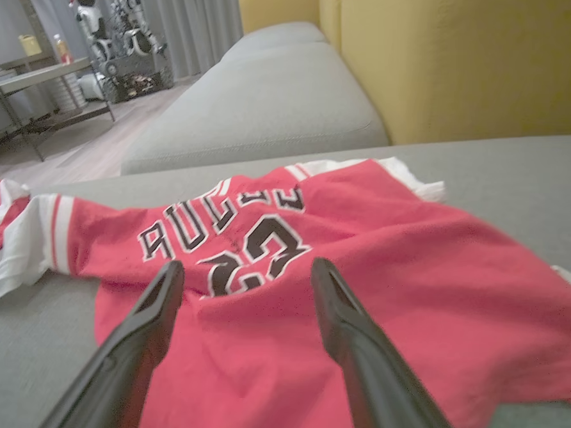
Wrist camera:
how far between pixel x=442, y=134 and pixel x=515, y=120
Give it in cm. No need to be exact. 10
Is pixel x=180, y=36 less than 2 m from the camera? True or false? False.
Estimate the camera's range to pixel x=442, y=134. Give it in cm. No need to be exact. 55
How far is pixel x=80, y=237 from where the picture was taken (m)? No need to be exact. 0.25
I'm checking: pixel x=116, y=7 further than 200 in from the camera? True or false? False.
